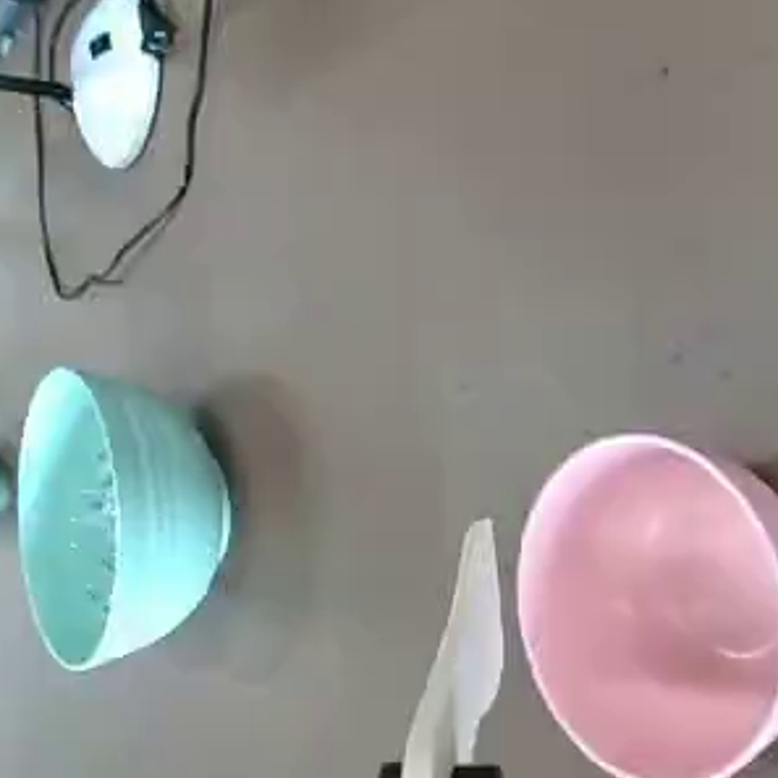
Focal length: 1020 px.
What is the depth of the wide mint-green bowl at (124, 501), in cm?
63.5
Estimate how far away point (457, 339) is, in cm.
50.0
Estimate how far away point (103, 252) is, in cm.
85.5
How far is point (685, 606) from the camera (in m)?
0.382
